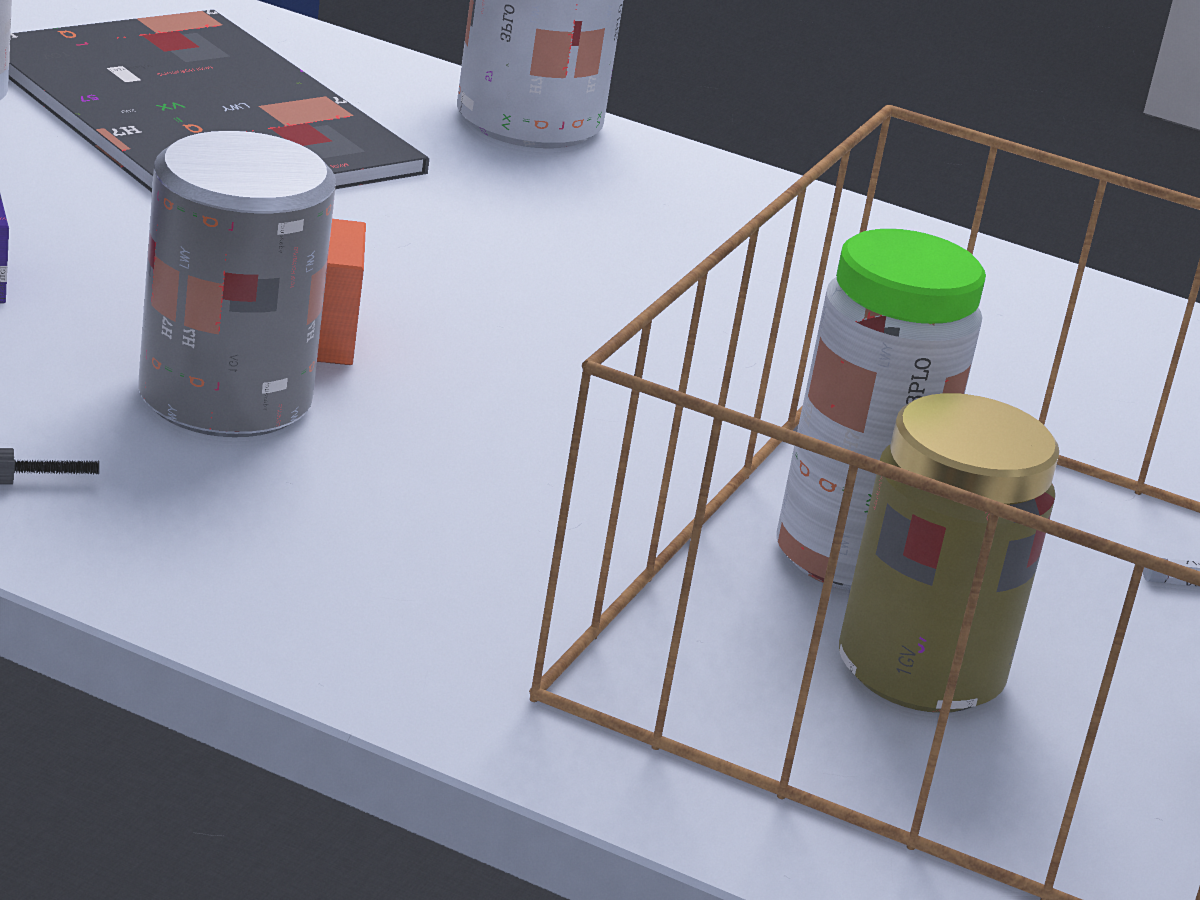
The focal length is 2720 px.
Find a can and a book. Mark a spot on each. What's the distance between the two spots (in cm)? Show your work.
Can: at (235, 282), depth ≈ 109.5 cm
Book: at (193, 91), depth ≈ 142.7 cm
Difference in the image plane ≈ 13.8 cm
Depth difference = 142.7 - 109.5 = 33.2 cm
Straight-line distance = √(difference in the image plane² + depth difference²) = √(13.8² + 33.2²) = 36.0 cm
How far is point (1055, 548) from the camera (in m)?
1.16
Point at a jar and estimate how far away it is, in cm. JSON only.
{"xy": [871, 372], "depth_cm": 104.8}
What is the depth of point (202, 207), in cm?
108.1
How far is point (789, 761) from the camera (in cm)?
95.9
